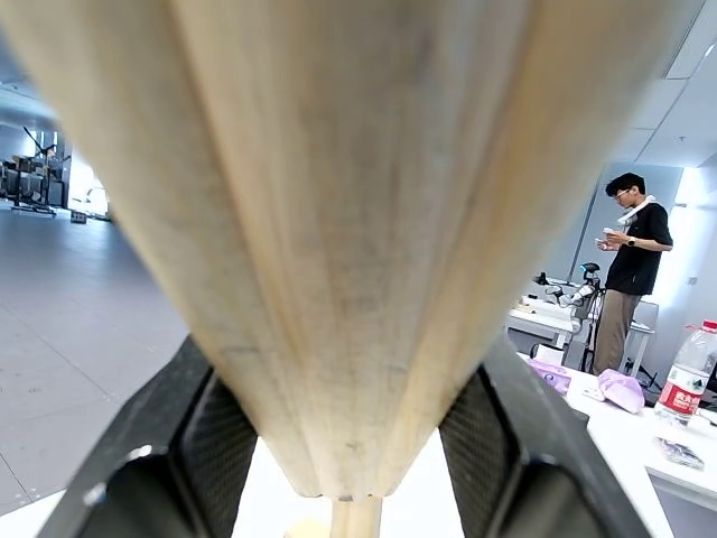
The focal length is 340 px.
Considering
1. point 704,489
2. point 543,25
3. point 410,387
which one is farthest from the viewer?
point 704,489

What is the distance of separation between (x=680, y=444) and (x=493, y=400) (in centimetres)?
119.3

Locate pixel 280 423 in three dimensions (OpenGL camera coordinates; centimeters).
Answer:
(-1.6, -2.8, -6.9)

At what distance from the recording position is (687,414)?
38.62 inches

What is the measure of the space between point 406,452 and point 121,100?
0.081 metres

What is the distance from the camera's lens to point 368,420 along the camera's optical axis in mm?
67

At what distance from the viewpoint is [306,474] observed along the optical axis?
0.290 feet

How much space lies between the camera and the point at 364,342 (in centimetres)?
5.3

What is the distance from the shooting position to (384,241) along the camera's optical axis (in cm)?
4.2

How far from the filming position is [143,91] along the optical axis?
3.3 centimetres

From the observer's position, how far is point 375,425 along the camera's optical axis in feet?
0.224

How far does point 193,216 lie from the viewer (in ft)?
0.133

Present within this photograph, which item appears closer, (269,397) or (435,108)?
(435,108)

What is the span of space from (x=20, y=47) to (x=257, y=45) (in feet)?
0.071

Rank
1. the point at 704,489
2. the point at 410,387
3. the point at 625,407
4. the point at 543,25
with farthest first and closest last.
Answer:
the point at 625,407 > the point at 704,489 > the point at 410,387 > the point at 543,25

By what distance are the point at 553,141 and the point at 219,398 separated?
0.062 metres

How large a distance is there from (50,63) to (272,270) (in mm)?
29

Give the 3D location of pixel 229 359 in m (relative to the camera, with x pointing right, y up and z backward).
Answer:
(-0.021, -0.012, -0.056)

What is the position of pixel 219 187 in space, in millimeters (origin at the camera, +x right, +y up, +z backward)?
(-16, 11, -38)

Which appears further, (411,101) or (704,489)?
(704,489)

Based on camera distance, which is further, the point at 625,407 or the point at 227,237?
the point at 625,407

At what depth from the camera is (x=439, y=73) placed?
0.103ft
